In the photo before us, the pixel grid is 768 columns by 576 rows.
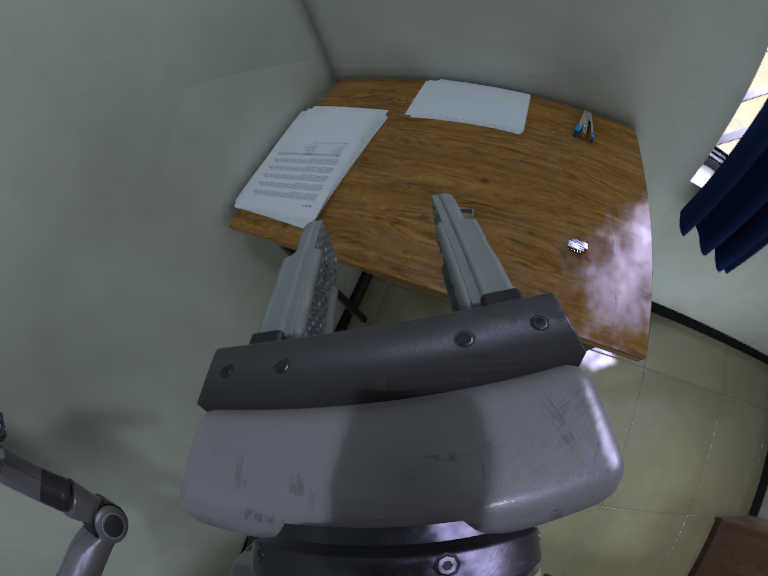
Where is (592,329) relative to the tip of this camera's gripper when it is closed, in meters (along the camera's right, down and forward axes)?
(0.272, 0.084, 0.163)

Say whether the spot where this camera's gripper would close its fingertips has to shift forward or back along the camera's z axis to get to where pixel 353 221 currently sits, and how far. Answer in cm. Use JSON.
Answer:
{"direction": "forward", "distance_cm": 30.3}

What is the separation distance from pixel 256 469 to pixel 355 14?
759 millimetres

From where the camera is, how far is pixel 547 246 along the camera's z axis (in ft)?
1.208

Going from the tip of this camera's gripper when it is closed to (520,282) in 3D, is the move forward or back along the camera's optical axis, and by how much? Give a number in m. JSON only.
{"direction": "forward", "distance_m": 0.209}

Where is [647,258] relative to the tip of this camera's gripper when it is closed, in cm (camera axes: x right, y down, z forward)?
(40.3, -1.5, 17.1)

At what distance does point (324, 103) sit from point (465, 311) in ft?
2.411

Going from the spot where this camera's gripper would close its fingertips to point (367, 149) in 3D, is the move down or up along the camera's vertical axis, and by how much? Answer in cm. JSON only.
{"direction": "up", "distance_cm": 23.0}

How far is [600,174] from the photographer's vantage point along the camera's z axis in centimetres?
38.8

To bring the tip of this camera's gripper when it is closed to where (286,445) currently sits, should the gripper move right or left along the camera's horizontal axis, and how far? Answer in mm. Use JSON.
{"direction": "left", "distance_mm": 18}

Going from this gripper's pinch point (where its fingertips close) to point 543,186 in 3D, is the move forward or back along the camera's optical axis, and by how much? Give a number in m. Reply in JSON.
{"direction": "forward", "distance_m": 0.253}

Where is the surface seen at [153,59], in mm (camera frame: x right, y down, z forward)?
(-361, -358, 258)

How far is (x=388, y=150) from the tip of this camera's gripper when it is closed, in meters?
0.412

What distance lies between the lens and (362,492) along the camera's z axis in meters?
0.041

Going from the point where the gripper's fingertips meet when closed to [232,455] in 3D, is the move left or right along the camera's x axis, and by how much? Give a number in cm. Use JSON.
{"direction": "left", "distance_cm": 3.1}

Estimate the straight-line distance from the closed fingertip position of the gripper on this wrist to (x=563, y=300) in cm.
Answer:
30.5

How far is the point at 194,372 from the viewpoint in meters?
0.557

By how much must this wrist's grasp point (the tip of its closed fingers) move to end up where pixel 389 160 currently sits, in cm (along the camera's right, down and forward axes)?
(1.1, -19.5, 33.7)

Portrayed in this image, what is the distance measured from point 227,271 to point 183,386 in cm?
28.4

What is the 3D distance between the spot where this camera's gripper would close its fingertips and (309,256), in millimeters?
46
